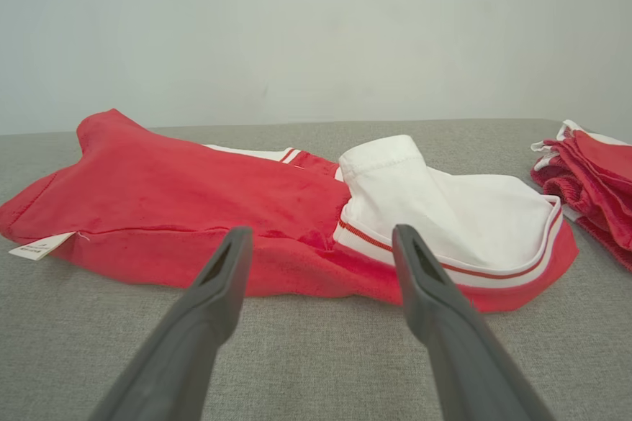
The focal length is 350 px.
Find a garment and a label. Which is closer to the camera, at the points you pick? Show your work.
Garment: pixel (156, 191), depth ~ 25.1 cm
Label: pixel (32, 251), depth ~ 22.6 cm
Comparison: 22.6 < 25.1
Closer: label
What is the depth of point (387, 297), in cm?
20.5
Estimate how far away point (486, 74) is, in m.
0.585
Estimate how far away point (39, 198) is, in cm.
26.8
